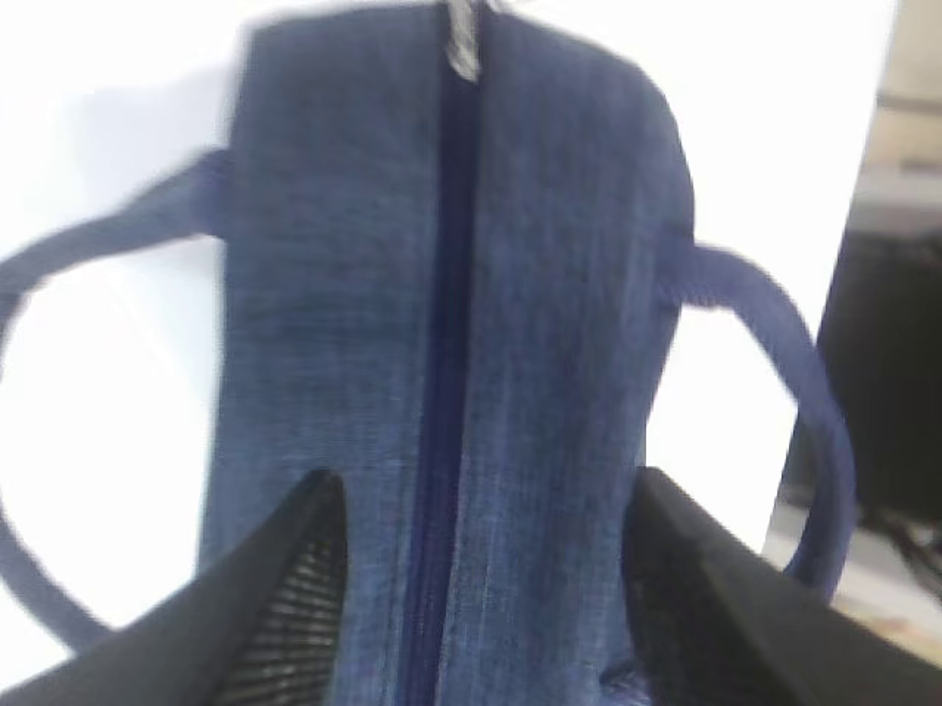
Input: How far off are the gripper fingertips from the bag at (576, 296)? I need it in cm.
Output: 7
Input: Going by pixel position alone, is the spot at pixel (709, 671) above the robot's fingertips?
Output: no
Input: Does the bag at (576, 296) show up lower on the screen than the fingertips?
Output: no
